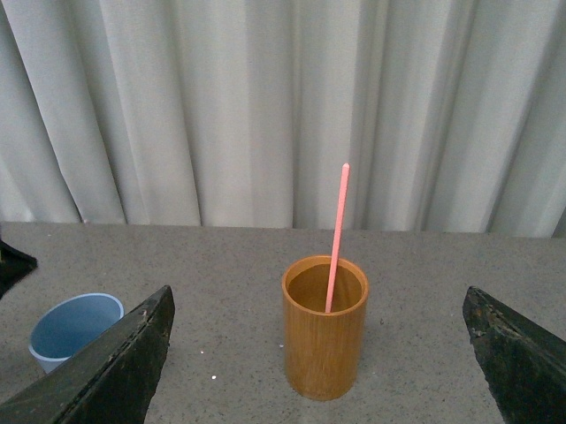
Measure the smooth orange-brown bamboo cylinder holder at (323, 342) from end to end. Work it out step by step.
Physical size ~ 14.8 cm
Endpoints: (325, 255), (325, 399)
Size in the image = 399 - 255 = 144 px
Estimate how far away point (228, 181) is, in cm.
61.6
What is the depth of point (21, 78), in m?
0.520
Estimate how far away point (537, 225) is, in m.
0.625
